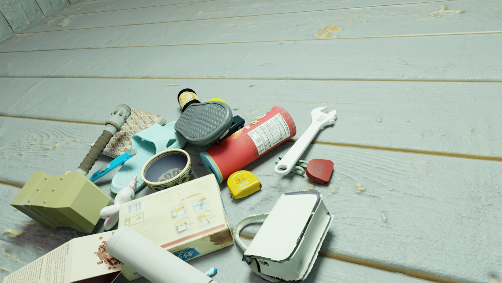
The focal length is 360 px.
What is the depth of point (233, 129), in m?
0.914
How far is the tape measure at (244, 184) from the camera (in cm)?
76.2
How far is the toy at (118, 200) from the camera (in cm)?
77.9
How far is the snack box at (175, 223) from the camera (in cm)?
70.1
